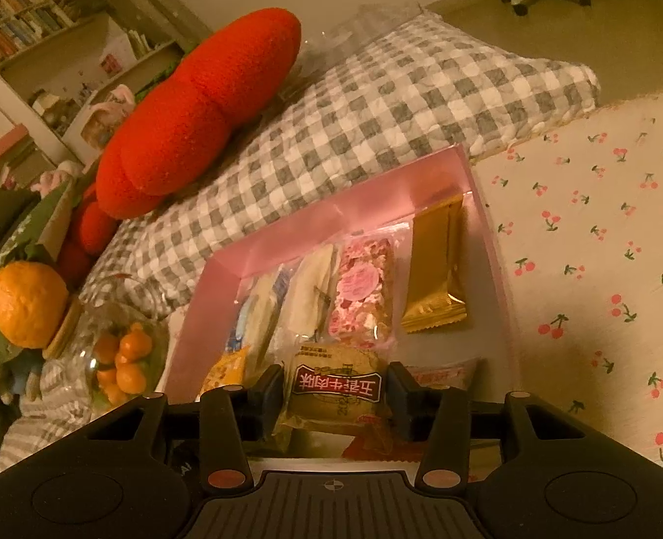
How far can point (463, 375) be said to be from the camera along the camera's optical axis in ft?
0.521

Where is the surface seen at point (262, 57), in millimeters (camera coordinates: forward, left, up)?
(341, 74, 227)

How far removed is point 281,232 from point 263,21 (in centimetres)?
26.4

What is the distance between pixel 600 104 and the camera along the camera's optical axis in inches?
9.23

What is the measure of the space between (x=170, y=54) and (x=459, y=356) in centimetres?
194.9

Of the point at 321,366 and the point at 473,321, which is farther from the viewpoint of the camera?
the point at 473,321

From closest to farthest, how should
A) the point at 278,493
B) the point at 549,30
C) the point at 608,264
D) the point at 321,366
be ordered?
the point at 278,493 → the point at 321,366 → the point at 608,264 → the point at 549,30

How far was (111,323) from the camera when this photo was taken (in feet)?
1.178

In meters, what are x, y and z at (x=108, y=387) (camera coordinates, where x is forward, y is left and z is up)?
(0.347, 0.255, -0.132)

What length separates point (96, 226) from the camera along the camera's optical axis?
2.076 ft

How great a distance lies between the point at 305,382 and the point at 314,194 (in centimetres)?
22.7

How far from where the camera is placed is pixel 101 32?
4.948 ft

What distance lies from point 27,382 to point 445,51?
84.4 cm

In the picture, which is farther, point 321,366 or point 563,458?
point 321,366

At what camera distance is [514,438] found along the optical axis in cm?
6.6

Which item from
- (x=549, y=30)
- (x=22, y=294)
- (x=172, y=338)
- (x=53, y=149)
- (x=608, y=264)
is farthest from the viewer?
(x=53, y=149)

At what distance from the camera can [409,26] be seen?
39.8cm

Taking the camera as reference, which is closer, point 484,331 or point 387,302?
point 484,331

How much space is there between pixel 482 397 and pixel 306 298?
0.452ft

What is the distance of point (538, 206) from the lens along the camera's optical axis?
21.7 centimetres

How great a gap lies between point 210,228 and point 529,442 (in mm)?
363

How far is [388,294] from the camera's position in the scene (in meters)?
0.222

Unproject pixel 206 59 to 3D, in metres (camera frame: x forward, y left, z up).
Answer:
(0.339, 0.138, 0.232)
